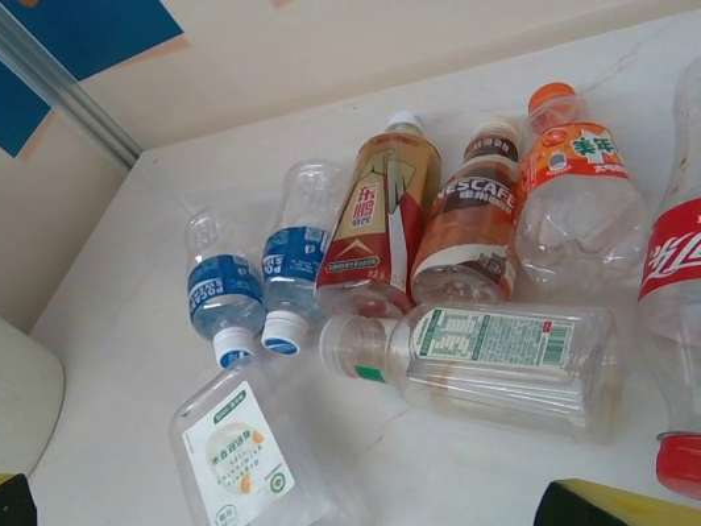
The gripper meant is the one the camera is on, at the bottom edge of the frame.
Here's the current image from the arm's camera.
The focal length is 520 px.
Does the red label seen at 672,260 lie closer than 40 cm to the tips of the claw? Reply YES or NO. YES
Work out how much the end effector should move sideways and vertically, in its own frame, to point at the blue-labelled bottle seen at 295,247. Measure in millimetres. 10 mm to the right / 53 mm down
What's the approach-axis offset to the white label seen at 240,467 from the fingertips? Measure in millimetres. 169 mm
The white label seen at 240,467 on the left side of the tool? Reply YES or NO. YES
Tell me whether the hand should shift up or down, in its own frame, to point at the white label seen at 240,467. down
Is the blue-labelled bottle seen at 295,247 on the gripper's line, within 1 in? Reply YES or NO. NO
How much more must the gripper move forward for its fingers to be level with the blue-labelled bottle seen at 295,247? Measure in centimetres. 29.2 cm
